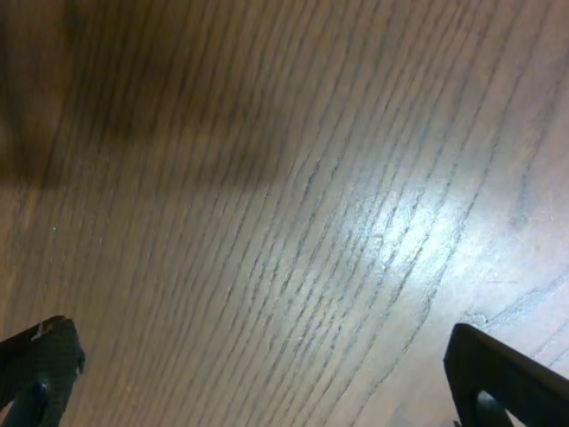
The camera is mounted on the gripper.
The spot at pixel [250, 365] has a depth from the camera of 17 centimetres.
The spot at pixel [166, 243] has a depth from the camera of 14 centimetres.
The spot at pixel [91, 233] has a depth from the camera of 13 centimetres.
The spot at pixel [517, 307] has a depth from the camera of 18 centimetres.
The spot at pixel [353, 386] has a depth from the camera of 18 centimetres.
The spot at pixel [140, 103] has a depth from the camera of 12 centimetres.
